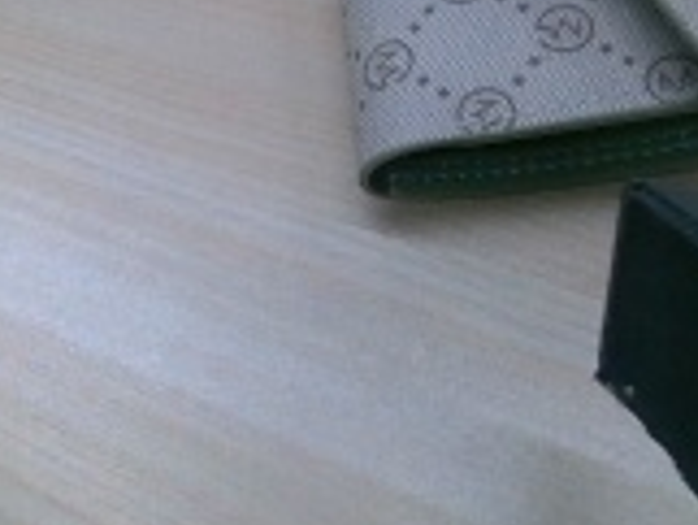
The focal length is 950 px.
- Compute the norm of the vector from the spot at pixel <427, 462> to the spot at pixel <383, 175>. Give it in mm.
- Roughly 45 mm.
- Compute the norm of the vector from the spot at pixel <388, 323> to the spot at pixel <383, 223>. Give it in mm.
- Roughly 18 mm.
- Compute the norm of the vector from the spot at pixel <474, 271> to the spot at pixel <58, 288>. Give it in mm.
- Roughly 69 mm.
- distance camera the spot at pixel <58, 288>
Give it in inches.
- It's roughly 6.2 in from the lens.
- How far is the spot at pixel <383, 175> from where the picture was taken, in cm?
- The depth is 15.6 cm.
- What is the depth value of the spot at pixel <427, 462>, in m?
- Around 0.143 m.
